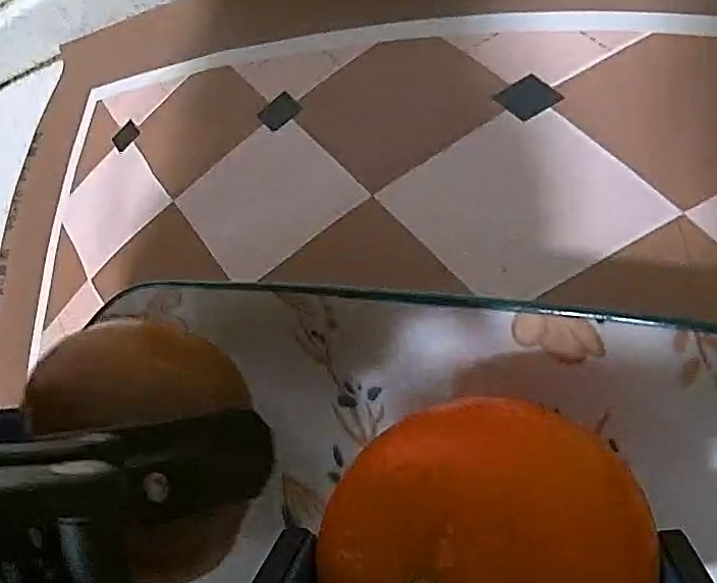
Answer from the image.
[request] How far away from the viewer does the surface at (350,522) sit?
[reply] 9.7 cm.
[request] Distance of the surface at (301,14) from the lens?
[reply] 20.4 cm.
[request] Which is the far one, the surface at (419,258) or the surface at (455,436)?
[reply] The surface at (419,258).
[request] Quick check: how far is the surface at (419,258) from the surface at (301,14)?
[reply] 10.4 cm.
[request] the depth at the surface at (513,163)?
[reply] 15.5 cm.
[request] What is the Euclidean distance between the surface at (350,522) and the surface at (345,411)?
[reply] 5.7 cm.
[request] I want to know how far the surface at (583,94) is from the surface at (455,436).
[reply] 10.0 cm.
